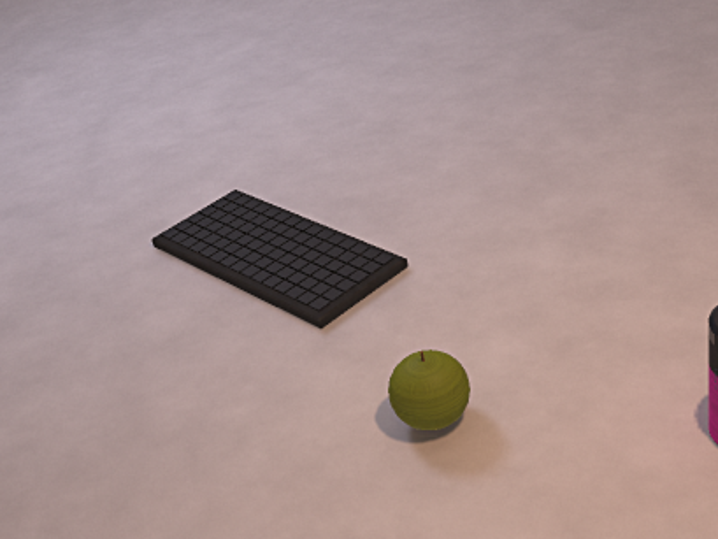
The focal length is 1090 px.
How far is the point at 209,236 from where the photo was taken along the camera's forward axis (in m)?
1.289

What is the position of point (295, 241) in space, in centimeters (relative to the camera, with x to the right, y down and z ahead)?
(-7.1, -3.1, 124.6)

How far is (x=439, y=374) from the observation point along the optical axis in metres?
0.929

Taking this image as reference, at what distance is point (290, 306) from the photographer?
1146mm

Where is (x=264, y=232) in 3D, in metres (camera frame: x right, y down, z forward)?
(-0.109, -0.042, 1.273)

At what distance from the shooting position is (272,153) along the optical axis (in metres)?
1.474

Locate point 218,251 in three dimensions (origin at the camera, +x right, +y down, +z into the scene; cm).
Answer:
(-15.9, -1.9, 125.6)

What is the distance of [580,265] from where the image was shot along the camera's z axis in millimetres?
1128

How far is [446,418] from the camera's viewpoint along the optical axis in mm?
934

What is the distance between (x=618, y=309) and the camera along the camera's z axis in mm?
1055

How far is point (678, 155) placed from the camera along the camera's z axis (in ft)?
4.187

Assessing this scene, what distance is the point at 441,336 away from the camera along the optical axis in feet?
3.527
